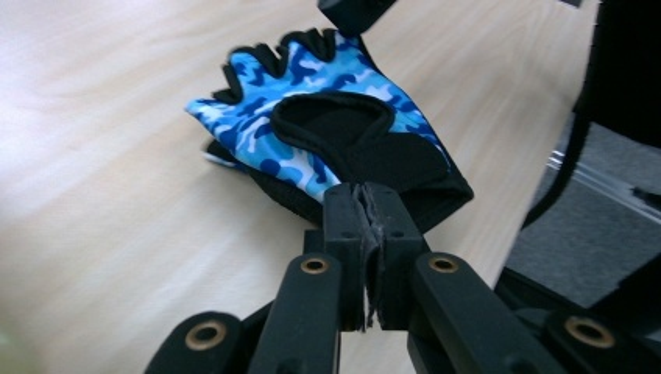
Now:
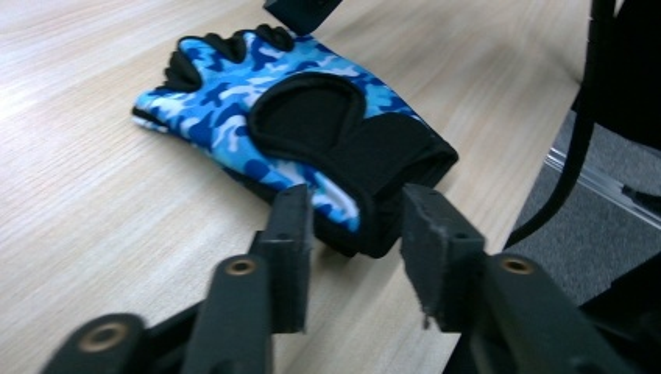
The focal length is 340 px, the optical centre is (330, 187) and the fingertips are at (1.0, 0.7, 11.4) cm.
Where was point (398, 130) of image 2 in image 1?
[417, 152]
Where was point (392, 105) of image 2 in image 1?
[419, 128]
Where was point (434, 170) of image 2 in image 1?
[445, 205]
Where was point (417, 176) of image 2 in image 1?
[425, 208]
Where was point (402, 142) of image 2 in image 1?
[418, 165]
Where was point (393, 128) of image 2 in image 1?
[413, 149]
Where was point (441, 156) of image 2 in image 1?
[454, 193]
